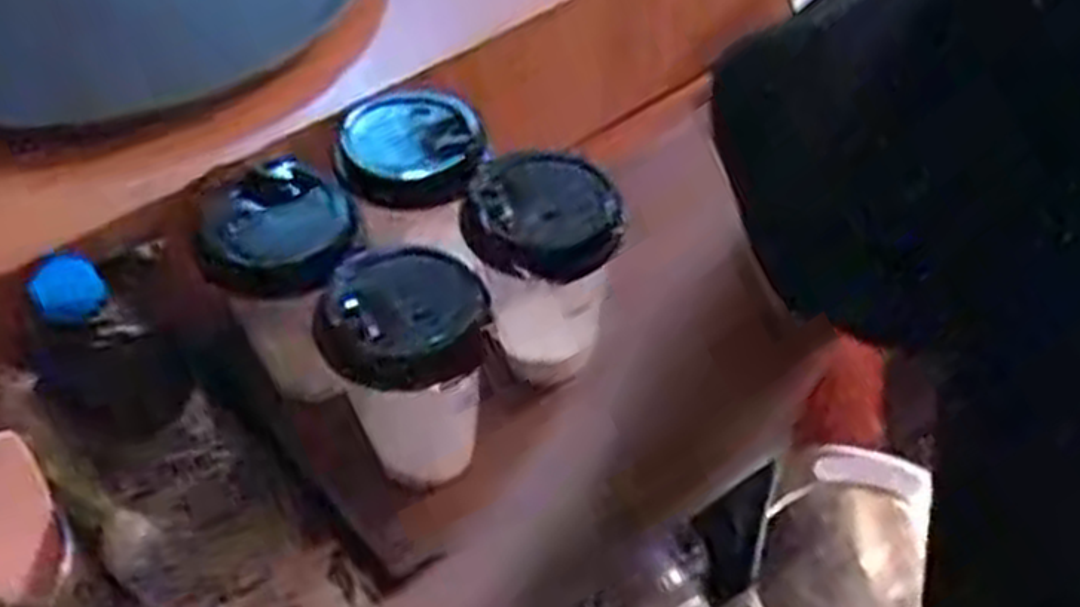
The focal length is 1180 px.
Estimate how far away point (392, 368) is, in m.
0.58
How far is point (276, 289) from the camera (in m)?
0.62
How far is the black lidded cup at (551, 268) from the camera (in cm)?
66.7
